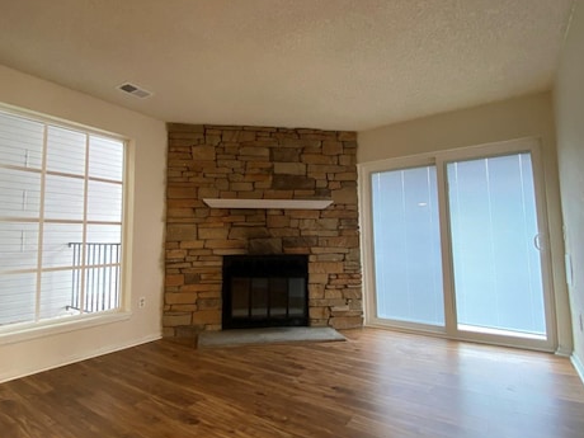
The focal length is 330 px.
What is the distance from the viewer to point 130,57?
240 centimetres

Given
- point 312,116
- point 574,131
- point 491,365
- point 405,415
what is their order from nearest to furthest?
point 405,415 < point 574,131 < point 491,365 < point 312,116

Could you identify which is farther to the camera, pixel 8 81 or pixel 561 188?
pixel 561 188

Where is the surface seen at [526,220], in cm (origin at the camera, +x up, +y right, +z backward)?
(0, 227, -347)

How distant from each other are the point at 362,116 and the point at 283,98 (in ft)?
3.39

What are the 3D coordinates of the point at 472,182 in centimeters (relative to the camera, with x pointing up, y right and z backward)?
(41, 192, -375)

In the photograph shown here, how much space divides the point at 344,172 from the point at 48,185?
10.6ft

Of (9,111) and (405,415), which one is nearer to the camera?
(405,415)

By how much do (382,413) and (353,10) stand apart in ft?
7.97

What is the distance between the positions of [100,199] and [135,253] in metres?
0.66

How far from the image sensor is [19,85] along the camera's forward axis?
252 cm

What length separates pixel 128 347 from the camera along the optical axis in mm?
3219

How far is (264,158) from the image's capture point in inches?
158

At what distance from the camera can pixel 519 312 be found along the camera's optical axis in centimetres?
349

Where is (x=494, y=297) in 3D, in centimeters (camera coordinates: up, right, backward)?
(-80, 205, -361)

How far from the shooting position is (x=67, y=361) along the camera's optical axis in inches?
108

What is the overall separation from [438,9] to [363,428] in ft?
8.09

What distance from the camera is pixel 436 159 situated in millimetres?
3901

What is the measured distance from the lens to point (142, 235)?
347cm

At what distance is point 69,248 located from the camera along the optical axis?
3019mm

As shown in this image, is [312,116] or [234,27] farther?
[312,116]

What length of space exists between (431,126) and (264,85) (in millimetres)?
2047

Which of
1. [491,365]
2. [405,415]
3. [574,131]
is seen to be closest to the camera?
[405,415]
